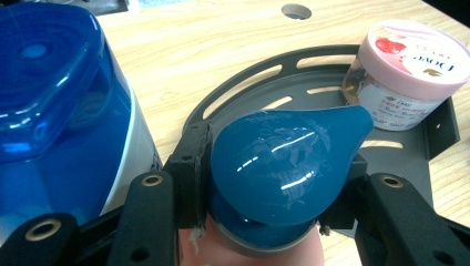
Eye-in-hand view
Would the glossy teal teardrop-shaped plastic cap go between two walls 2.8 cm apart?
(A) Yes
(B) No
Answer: B
